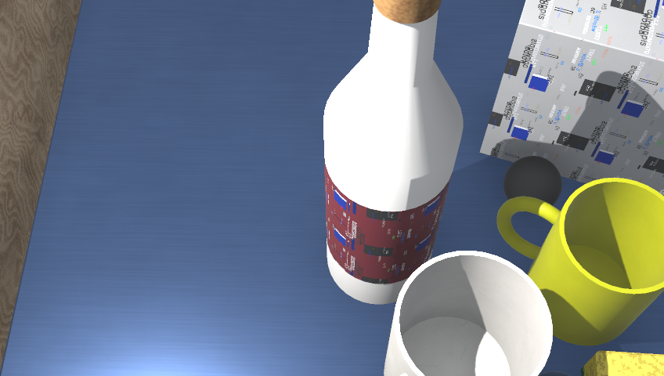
Q: Tell me the distance between the camera and the ball at x=533, y=179. (in cm)
A: About 58.8 cm.
Q: What's the depth to the mug at x=604, y=247, in cm?
A: About 59.4 cm.
Q: What distance is there between the ball at x=533, y=179 and pixel x=556, y=200, in cm?
A: About 2.7 cm.
